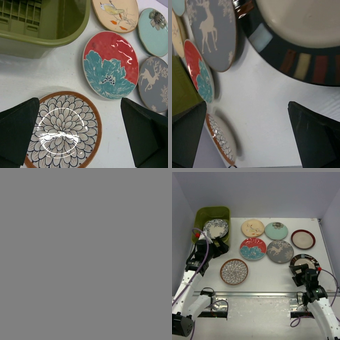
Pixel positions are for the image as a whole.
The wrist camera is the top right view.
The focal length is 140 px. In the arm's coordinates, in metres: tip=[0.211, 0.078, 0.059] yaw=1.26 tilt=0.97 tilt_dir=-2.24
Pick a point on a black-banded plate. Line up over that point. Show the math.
Black-banded plate: at (302, 42)
Where the gripper would land: (289, 85)
Gap right in the image ≈ 0.013 m
Gap up in the image ≈ 0.061 m
Image right, in the arm's axes = (cos(yaw), sin(yaw)) = (cos(1.26), sin(1.26)) = (0.306, 0.952)
Image up, in the arm's axes = (-sin(yaw), cos(yaw)) = (-0.952, 0.306)
Move = gap right * image right + gap up * image up = 0.013 * (0.306, 0.952) + 0.061 * (-0.952, 0.306) = (-0.054, 0.031) m
Goal = tip + move = (0.211, 0.078) + (-0.054, 0.031) = (0.157, 0.109) m
Distance to move = sqrt((-0.054)^2 + 0.031^2) = 0.062 m
Lined up to begin with (within 0.02 m)? 0.062 >= 0.02, so no
